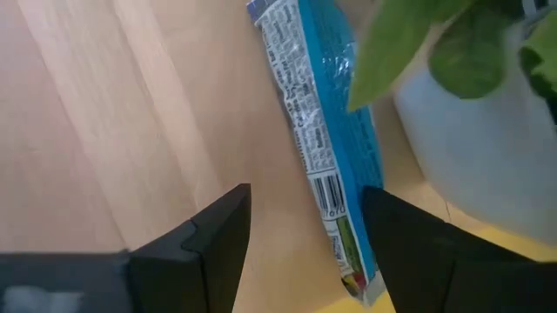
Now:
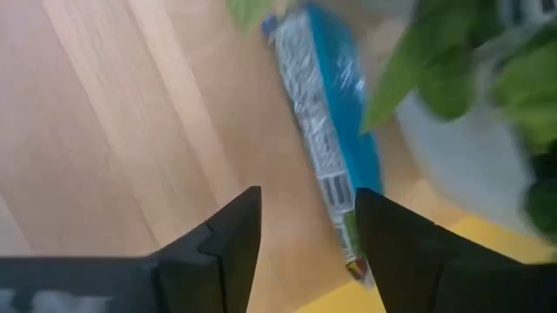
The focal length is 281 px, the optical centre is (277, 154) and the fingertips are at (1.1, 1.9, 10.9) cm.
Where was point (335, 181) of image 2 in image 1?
[328, 181]
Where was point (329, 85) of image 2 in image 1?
[320, 71]
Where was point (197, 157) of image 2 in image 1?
[179, 161]
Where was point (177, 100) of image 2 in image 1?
[157, 98]
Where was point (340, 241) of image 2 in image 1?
[335, 251]
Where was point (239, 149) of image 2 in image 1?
[226, 152]
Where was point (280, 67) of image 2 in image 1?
[268, 55]
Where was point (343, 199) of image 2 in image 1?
[336, 202]
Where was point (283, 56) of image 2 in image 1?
[270, 41]
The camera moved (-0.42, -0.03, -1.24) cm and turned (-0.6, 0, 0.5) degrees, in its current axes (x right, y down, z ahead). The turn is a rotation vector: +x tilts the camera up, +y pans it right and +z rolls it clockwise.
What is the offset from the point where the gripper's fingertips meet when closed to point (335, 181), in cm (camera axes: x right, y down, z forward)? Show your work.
Same point in image 1: (328, 181)
Lens distortion: small
With the camera's turn undone = (328, 181) rotated by (0.6, 0, -0.5) degrees = (328, 178)
Parallax in x = 328 − 335 = -7 px, too small to triangulate
Depth by eye ≈ 12.4 cm
Right of the camera = (x − centre x) × depth / focal length = (335 − 277) × 12.4 / 281 = 2.6 cm
Down from the camera = (y − centre y) × depth / focal length = (181 − 154) × 12.4 / 281 = 1.2 cm
From the fingertips = (right, down, depth) − fingertips = (2.6, 1.2, 12.4) − (1.1, 1.9, 10.9) = (1.5, -0.7, 1.5) cm
Would the fingertips close on that exact spot? no
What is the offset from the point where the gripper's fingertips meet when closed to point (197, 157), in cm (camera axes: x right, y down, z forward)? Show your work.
Same point in image 1: (179, 161)
Lens distortion: small
With the camera's turn undone = (179, 161) rotated by (0.6, 0, -0.5) degrees = (179, 159)
Parallax in x = 179 − 197 = -18 px
Pixels from centre = 179 − 277 = -98 px
Depth = (focal length × move right − pixels from centre × move ahead) / parallax = (281 × (-0.42) − (-98) × (-1.24)) / (-18) = (-118.02 − 121.52) / (-18) = -239.54 / (-18) = 13.3 cm
Right of the camera = (x − centre x) × depth / focal length = (197 − 277) × 13.3 / 281 = -3.8 cm
Down from the camera = (y − centre y) × depth / focal length = (157 − 154) × 13.3 / 281 = 0.1 cm
From the fingertips = (right, down, depth) − fingertips = (-3.8, 0.1, 13.3) − (1.1, 1.9, 10.9) = (-4.9, -1.8, 2.4) cm
Would the fingertips close on that exact spot? no
